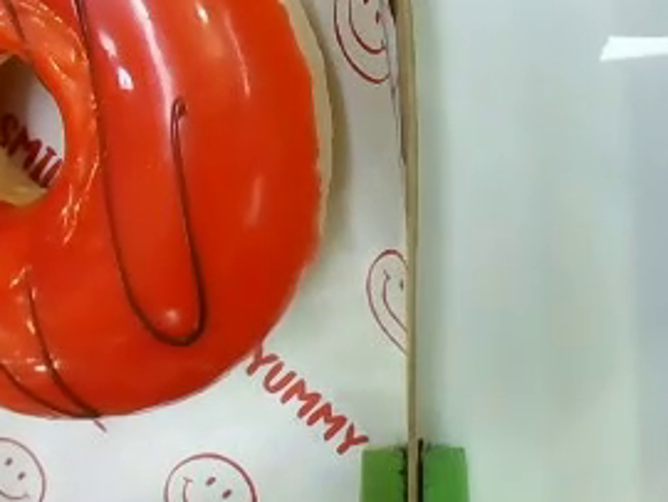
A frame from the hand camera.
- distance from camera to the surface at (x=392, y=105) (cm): 13.4
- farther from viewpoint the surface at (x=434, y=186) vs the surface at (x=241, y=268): surface at (x=434, y=186)
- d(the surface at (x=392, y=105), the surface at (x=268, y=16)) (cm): 2.7
